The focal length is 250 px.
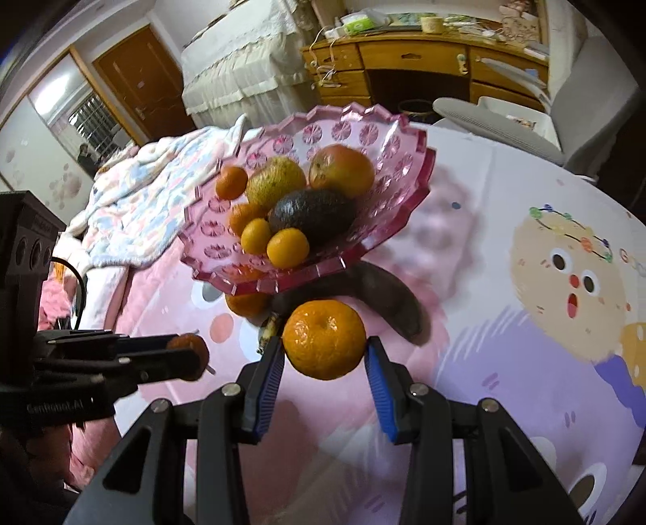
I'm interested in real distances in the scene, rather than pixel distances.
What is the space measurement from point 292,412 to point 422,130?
0.913ft

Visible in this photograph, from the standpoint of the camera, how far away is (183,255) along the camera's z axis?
21.2 cm

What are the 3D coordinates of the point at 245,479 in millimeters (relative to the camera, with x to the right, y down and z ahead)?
(-71, 180, 159)

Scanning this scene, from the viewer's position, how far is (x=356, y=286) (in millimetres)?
191

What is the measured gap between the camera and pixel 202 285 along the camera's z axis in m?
0.29

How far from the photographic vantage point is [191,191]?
0.69 metres

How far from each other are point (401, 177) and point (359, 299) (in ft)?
0.40

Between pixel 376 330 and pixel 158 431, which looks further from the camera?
pixel 376 330

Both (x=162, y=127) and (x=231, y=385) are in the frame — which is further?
(x=162, y=127)

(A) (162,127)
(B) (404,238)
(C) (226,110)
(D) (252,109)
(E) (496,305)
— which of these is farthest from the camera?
(A) (162,127)

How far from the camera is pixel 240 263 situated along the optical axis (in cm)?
22.9

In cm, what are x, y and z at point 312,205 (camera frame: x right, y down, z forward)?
(-1.0, -6.5, 21.2)

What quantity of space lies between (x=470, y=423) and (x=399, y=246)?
7.19 inches

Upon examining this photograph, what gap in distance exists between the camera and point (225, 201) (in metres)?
0.29

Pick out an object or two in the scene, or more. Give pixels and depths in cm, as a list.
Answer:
- mandarin (323,337): 10.6 cm

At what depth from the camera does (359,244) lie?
15.7 cm

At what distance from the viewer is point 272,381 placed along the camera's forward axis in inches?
3.71

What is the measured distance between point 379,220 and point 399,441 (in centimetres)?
17.2
